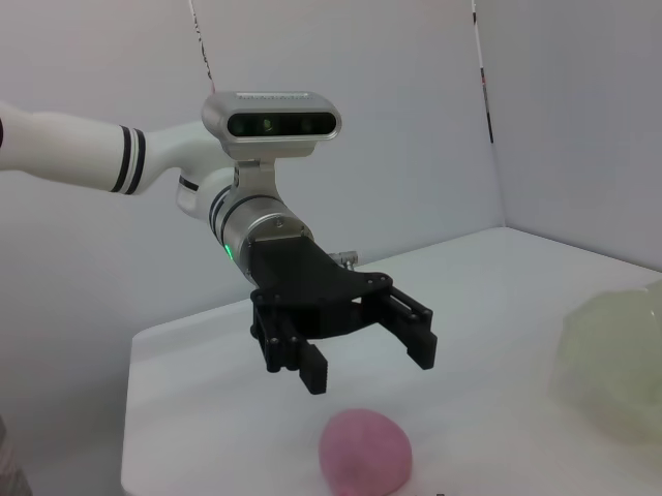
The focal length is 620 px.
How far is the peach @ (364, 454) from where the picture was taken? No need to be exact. 19 inches
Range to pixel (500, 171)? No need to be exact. 40 inches
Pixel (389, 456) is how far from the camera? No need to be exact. 18 inches
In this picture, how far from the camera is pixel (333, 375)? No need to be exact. 25 inches
